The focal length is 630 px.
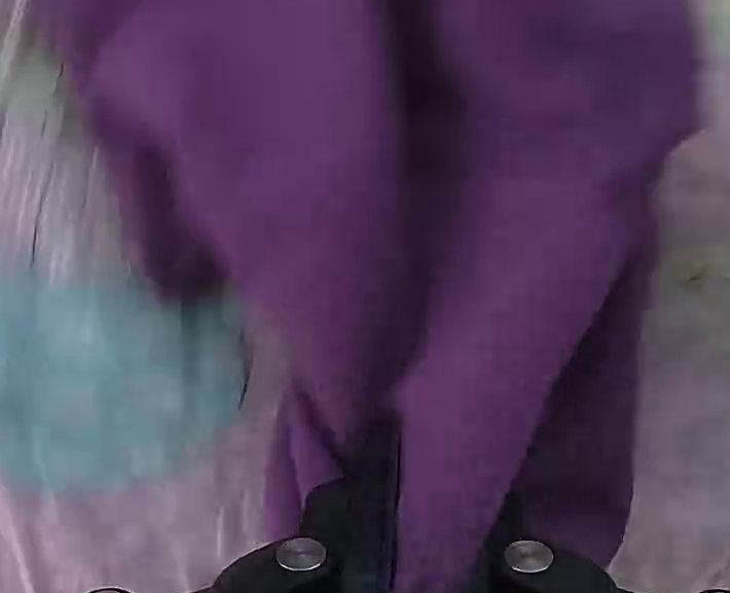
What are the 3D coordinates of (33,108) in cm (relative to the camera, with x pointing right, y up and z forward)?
(-11.0, 6.0, 18.2)

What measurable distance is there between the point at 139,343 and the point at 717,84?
0.823ft

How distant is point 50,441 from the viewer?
158 millimetres

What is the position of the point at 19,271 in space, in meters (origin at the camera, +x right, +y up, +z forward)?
(-0.103, 0.006, 0.168)

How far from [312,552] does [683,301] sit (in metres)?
0.171

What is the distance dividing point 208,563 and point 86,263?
91 millimetres

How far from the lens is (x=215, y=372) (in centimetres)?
17.0

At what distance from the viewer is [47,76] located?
18.5 centimetres

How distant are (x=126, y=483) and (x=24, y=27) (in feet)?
0.523

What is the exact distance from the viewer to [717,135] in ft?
0.744

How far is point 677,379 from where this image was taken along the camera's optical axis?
191 mm

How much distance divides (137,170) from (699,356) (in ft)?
0.623

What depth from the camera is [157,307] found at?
6.76 inches

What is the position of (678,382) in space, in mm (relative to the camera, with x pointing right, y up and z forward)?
(103, -30, 191)

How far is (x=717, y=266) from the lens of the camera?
20.6 centimetres

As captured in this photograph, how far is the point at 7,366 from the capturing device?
161mm

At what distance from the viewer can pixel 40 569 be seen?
0.489 feet
